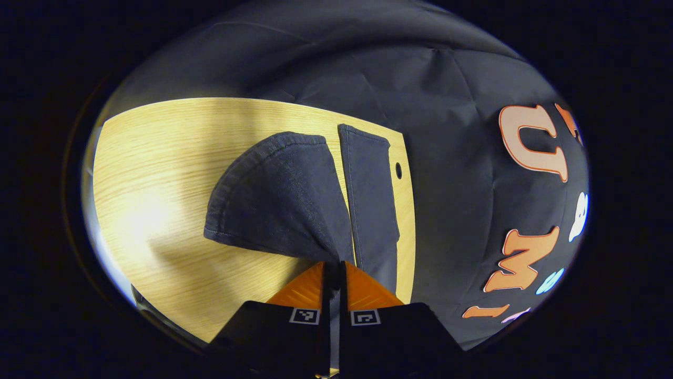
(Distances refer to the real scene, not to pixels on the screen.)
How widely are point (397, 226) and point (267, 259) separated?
0.390 meters

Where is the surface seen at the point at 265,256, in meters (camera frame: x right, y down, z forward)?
(-0.075, 0.077, 0.158)

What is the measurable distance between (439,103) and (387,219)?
1.855 ft

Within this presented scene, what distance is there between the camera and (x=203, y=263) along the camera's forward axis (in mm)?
106

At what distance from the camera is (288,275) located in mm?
175

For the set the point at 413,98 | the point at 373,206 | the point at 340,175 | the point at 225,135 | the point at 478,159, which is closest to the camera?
the point at 225,135

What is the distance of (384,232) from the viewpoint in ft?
1.267

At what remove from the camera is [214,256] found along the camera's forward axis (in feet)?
0.379

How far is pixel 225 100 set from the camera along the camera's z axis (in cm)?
12.8

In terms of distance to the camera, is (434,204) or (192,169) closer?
(192,169)

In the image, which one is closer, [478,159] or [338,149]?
[338,149]

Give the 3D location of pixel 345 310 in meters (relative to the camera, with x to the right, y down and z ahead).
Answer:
(0.005, 0.069, 0.067)

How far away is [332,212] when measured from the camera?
0.235 meters

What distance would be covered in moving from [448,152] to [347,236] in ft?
1.852

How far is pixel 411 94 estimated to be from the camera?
527 mm

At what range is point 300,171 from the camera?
0.621ft

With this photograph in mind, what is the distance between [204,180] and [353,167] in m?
0.239

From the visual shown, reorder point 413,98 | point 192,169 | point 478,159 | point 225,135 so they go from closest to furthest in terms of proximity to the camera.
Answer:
1. point 192,169
2. point 225,135
3. point 478,159
4. point 413,98

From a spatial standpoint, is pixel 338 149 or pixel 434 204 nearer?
pixel 338 149

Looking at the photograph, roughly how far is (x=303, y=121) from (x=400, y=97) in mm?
568

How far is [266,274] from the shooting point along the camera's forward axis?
0.504 feet

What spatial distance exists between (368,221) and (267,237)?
0.225 m

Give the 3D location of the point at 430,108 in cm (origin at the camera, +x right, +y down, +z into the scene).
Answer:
(38.4, -38.4, 51.8)
